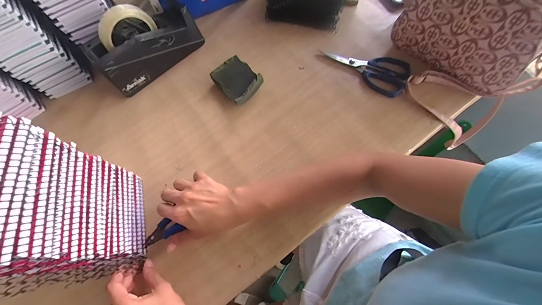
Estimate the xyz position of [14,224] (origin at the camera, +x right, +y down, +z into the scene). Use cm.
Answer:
(-22.9, 6.4, 22.5)

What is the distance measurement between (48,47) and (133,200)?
330 millimetres

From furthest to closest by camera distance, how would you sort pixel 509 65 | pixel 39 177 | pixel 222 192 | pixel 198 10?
pixel 198 10
pixel 509 65
pixel 222 192
pixel 39 177

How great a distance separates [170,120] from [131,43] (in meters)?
0.153

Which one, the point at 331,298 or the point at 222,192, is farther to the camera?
the point at 331,298

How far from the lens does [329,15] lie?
555mm

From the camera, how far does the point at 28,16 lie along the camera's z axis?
41.9 cm

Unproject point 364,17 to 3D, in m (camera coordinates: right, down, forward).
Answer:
(0.212, -0.307, 0.570)

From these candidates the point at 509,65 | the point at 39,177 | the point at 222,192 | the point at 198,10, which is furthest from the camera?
the point at 198,10

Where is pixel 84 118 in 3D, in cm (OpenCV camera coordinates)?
(-38.1, -6.9, 51.2)

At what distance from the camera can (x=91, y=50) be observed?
46.7 centimetres

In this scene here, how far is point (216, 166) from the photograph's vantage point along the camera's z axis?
466mm

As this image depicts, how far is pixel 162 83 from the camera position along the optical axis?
1.778 feet

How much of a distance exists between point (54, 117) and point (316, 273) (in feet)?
2.078

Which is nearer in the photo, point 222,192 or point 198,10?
point 222,192

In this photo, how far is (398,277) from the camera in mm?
275

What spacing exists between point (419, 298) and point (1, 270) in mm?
365

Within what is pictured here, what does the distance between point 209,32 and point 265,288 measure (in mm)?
1161

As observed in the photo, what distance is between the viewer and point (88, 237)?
0.306 meters

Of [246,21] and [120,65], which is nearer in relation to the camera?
[120,65]

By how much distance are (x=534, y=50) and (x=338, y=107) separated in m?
0.309

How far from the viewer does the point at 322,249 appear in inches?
21.29

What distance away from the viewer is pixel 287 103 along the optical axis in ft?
1.673
